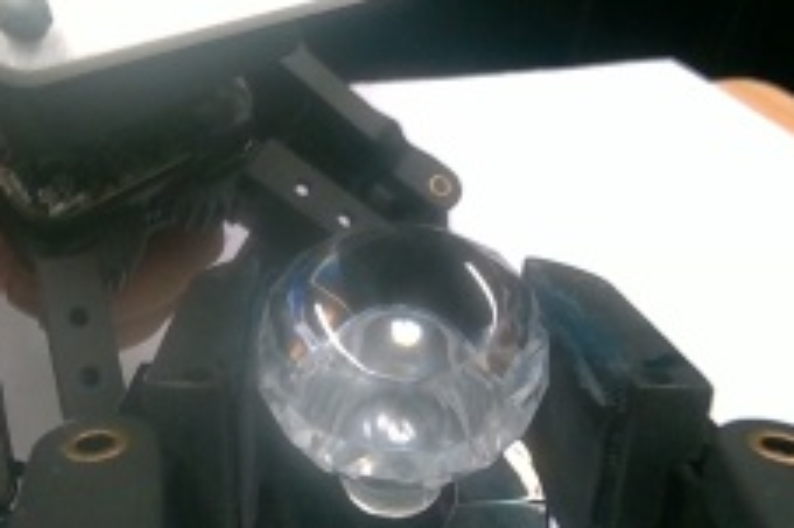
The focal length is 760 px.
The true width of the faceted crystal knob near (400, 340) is 34 millimetres.
